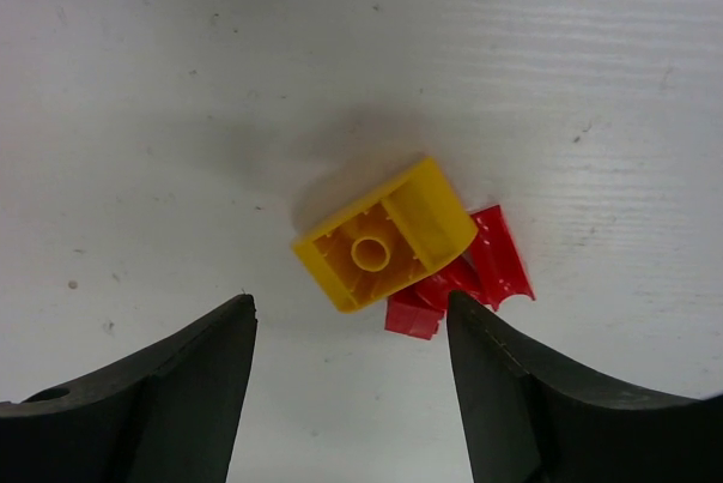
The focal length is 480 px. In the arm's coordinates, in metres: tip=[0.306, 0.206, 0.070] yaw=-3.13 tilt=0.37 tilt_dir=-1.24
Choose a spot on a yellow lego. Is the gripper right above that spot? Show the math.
Yellow lego: pixel (408, 228)
Going straight down, the gripper lands at: (358, 272)
Gap right in the image ~ 0.016 m
Gap up in the image ~ 0.016 m
Image right, in the arm's axes = (cos(yaw), sin(yaw)) = (cos(-3.13), sin(-3.13)) = (-1.000, -0.012)
Image up, in the arm's axes = (-sin(yaw), cos(yaw)) = (0.012, -1.000)
Move = gap right * image right + gap up * image up = 0.016 * (-1.000, -0.012) + 0.016 * (0.012, -1.000) = (-0.016, -0.016) m
Goal = tip + move = (0.306, 0.206) + (-0.016, -0.016) = (0.290, 0.190) m
Distance to move = sqrt((-0.016)**2 + (-0.016)**2) = 0.023 m
Lined up (within 0.02 m)? 0.023 >= 0.02, so no
